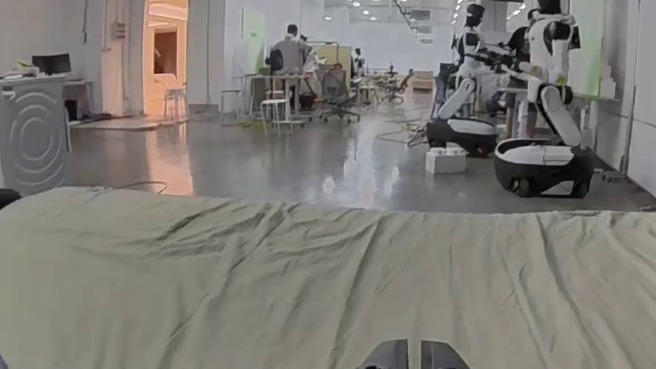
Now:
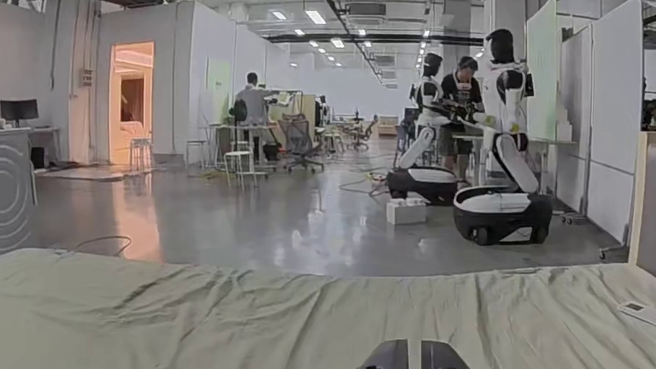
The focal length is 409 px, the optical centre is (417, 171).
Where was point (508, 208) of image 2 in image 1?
[551, 161]
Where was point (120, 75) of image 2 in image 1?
[153, 28]
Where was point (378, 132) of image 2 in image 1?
[412, 86]
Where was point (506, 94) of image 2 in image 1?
[553, 44]
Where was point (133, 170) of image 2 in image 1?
[166, 120]
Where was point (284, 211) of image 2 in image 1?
[319, 159]
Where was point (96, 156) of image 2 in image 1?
[129, 107]
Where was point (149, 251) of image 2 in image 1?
[185, 194]
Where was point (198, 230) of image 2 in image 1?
[234, 177]
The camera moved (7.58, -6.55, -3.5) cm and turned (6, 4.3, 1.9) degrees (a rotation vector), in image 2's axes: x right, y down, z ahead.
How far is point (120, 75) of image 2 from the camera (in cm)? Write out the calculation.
Same point in image 1: (153, 28)
Lens distortion: too large to triangulate
Estimated depth: about 604.2 cm
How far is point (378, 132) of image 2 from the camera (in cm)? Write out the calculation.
Same point in image 1: (412, 86)
Lens distortion: small
With the camera's turn undone = (412, 86) rotated by (-6, -4.3, -1.9) degrees = (379, 130)
Disparity in y = 130 - 132 = -2 px, too small to triangulate
Estimated depth: about 699.7 cm
